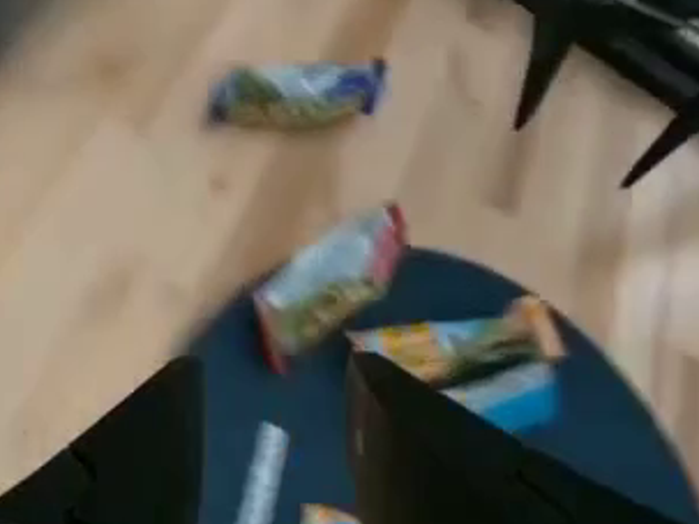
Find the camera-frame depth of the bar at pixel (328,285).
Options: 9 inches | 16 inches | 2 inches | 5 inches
16 inches
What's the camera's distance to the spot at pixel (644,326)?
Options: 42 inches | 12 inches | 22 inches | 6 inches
22 inches
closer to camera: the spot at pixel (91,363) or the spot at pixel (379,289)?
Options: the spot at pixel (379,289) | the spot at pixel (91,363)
the spot at pixel (91,363)
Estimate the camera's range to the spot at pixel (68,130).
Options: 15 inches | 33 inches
15 inches
